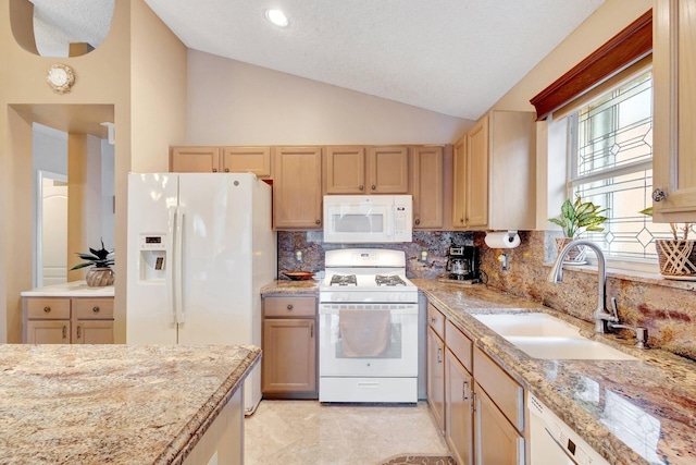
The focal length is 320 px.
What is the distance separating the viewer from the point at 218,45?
2.89 m

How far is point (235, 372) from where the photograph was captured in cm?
88

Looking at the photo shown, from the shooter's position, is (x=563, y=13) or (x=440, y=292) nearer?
(x=563, y=13)

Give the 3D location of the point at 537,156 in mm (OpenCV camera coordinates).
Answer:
(1150, -461, 1941)

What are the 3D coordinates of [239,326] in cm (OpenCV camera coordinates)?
(-76, 65, 224)

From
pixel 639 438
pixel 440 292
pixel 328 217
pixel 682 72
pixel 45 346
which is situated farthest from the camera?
pixel 328 217

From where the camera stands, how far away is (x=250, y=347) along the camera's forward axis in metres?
1.10

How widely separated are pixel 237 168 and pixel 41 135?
3125 mm

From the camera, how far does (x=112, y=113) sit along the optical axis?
8.30 ft

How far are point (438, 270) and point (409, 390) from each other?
3.71 feet

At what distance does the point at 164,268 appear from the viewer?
2.27 meters

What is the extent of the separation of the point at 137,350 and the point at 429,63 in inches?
93.0

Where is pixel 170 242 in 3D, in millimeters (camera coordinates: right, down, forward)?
(-1221, 67, 2199)

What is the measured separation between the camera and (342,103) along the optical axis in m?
3.04

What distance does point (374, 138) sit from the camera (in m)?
3.04

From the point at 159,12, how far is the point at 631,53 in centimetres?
318

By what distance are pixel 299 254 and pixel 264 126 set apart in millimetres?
1266

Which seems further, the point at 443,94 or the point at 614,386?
the point at 443,94

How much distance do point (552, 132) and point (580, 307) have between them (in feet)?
3.30

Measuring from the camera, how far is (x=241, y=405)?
1.06 metres

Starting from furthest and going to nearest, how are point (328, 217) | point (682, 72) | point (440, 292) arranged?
point (328, 217) → point (440, 292) → point (682, 72)

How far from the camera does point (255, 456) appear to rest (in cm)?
192

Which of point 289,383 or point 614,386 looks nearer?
point 614,386
